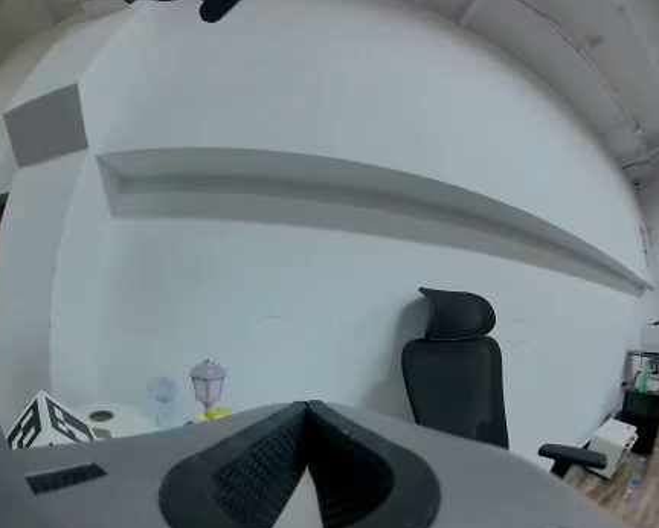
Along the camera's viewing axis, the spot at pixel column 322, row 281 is 704 mm out.
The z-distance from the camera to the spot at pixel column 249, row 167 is 649 mm.
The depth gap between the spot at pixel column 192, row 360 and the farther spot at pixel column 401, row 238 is 234 mm.
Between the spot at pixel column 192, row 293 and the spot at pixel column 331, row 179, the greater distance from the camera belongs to the spot at pixel column 331, row 179.
